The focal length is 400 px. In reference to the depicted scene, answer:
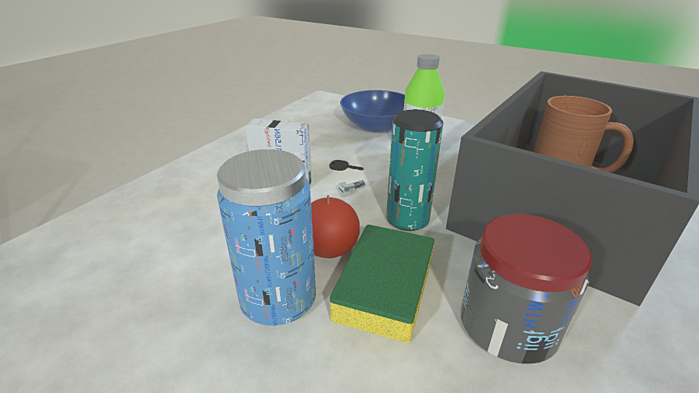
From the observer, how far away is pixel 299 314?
36.0 centimetres

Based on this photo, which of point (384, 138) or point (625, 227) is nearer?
point (625, 227)

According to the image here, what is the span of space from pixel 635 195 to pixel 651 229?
0.113ft

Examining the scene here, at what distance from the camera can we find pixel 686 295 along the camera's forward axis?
15.54 inches

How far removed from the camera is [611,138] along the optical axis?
23.40 inches

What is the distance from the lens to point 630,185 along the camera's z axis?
13.48 inches

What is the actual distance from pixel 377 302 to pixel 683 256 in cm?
35.9

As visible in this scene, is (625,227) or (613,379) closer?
(613,379)

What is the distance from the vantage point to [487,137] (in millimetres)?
464

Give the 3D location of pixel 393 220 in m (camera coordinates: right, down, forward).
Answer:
(0.052, 0.028, 0.476)

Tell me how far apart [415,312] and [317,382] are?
9.6 centimetres

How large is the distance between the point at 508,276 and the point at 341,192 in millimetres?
282

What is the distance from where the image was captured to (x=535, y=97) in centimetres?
60.7

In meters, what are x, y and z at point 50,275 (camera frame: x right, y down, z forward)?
(-0.307, 0.081, 0.413)

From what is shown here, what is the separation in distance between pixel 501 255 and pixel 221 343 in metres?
0.242

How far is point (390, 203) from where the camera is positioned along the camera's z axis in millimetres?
471

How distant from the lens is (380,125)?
677mm

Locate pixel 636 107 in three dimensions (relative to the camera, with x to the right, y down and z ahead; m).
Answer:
(0.398, -0.124, 0.559)

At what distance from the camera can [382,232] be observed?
1.394ft

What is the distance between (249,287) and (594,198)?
314 millimetres

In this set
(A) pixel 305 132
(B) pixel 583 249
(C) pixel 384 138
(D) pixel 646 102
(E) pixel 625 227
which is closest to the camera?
(B) pixel 583 249

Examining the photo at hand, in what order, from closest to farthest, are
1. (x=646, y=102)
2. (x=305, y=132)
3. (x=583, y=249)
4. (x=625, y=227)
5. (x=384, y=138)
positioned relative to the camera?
(x=583, y=249) → (x=625, y=227) → (x=305, y=132) → (x=646, y=102) → (x=384, y=138)
